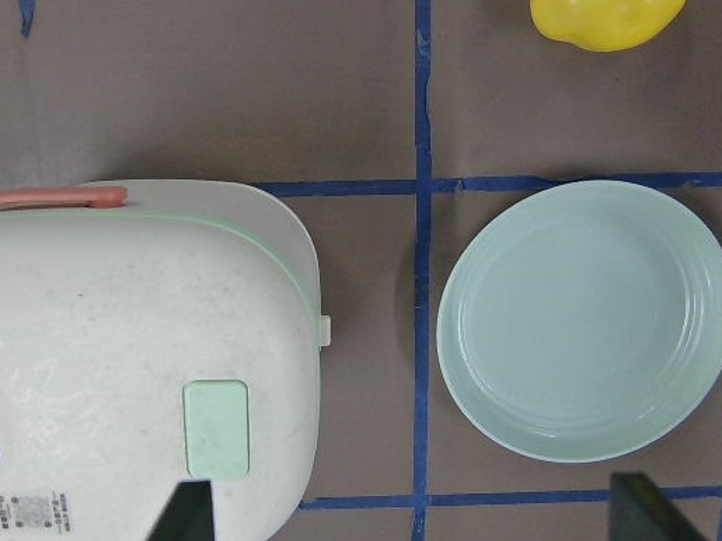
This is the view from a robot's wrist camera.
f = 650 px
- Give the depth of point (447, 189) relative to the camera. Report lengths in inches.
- Around 16.9 in.
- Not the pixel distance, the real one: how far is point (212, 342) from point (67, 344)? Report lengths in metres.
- 0.056 m or so.
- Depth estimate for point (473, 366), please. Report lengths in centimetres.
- Point (473, 366) sits about 44.9 cm away.
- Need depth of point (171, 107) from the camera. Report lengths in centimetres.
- It's about 41.0 cm away.
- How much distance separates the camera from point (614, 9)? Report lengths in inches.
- 13.9 in from the camera.
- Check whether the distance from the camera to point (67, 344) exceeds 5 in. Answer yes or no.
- yes
